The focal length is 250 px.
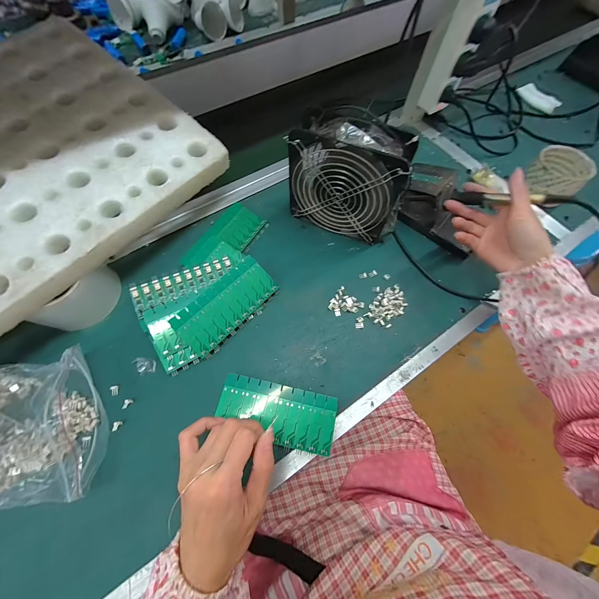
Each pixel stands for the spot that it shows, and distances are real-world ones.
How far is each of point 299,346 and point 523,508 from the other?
1.20 metres

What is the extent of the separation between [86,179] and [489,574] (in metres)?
0.58

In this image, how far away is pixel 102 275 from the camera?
1.162 ft

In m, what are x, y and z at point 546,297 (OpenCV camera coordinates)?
(0.275, -0.002, 0.282)

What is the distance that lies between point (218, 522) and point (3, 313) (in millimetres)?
297

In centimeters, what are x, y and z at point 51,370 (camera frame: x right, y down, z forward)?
(-29.9, 8.5, 30.6)

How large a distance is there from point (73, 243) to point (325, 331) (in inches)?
12.80

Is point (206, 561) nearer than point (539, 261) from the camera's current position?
Yes

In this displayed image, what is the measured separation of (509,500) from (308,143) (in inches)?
53.60

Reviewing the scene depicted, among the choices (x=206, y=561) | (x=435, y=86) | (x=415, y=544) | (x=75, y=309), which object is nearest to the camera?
(x=206, y=561)

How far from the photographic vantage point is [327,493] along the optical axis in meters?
0.40

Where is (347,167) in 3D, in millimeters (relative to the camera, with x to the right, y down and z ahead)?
(59, -161, 311)

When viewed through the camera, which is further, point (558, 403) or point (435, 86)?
point (435, 86)

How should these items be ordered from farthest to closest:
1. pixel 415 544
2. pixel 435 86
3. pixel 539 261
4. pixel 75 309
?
pixel 435 86 > pixel 75 309 > pixel 539 261 > pixel 415 544

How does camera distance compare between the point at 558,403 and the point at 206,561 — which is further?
the point at 558,403

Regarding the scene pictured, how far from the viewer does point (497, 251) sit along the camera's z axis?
1.080 feet

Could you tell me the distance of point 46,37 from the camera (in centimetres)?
37.8

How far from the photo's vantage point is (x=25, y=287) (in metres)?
0.27

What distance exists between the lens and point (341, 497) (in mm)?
401

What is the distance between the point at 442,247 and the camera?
1.336 ft

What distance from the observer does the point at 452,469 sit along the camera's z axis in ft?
3.11

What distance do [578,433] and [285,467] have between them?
12.20 inches

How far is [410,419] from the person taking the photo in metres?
0.45
